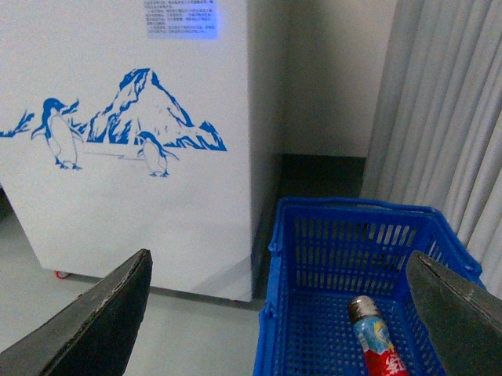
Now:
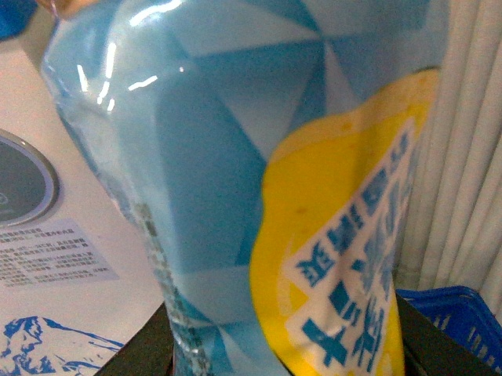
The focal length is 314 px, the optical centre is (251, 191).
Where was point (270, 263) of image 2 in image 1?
out of view
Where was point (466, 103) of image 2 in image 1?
out of view
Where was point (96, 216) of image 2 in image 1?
out of view
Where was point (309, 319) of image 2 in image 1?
out of view
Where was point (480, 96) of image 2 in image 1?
out of view
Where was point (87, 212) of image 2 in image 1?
out of view
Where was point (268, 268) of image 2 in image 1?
out of view
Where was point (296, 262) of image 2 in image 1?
out of view
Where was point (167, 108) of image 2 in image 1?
out of view
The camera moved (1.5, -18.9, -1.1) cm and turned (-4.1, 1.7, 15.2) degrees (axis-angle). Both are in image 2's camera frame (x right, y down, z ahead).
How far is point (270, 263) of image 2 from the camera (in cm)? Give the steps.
Match in image 1: out of view, so can't triangulate
Depth ≈ 5.6 cm
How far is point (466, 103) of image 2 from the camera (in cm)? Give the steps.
Match in image 1: out of view, so can't triangulate
Depth ≈ 36.5 cm
